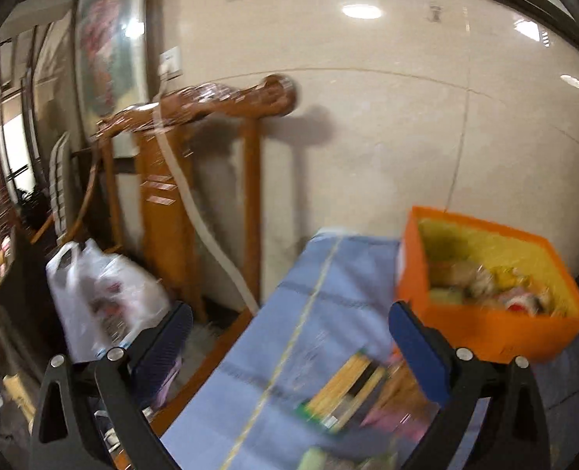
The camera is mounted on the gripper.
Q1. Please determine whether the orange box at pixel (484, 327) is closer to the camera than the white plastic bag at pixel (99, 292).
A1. Yes.

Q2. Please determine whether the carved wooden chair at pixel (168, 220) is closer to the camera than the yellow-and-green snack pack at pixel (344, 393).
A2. No.

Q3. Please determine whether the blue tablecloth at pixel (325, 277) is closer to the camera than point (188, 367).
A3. Yes.

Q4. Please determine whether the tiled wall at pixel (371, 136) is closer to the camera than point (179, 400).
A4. No.

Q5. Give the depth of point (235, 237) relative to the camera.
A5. Point (235, 237) appears at a camera distance of 67.9 cm.

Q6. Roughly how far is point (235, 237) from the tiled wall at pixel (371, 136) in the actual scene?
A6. The straight-line distance between point (235, 237) and the tiled wall at pixel (371, 136) is 46.0 cm.

